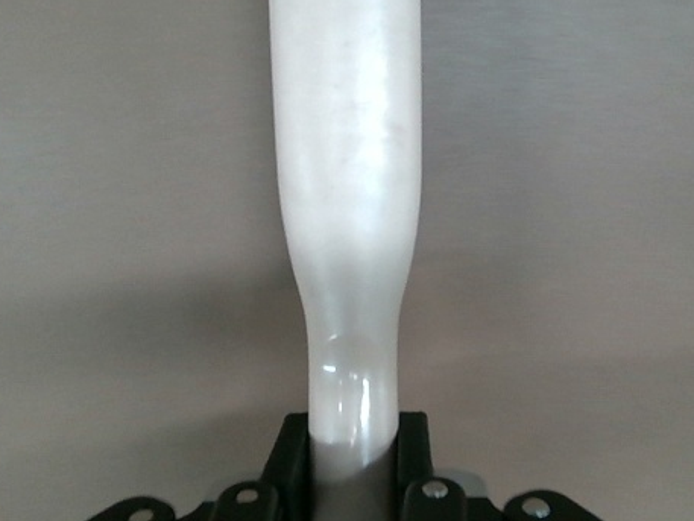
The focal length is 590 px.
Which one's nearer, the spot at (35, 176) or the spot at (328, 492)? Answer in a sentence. In the comparison between the spot at (35, 176) and the spot at (328, 492), the closer to the camera is the spot at (328, 492).
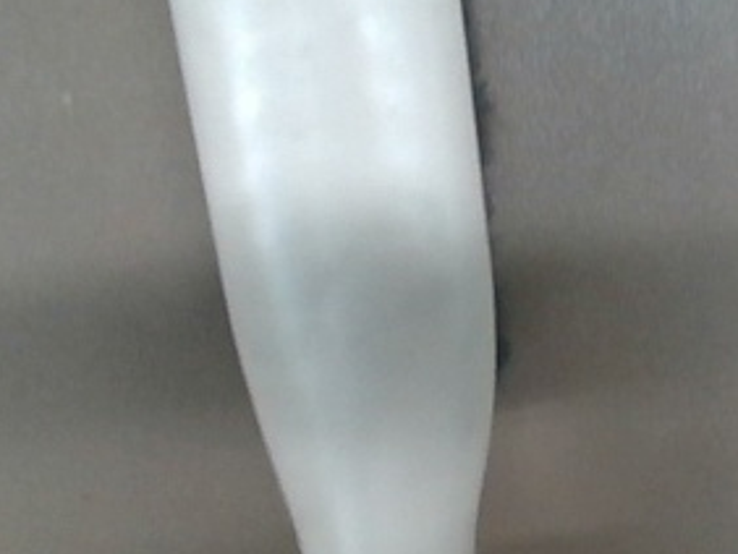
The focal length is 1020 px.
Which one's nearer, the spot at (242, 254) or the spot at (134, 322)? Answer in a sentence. In the comparison between the spot at (242, 254) and the spot at (134, 322), the closer to the camera is the spot at (242, 254).
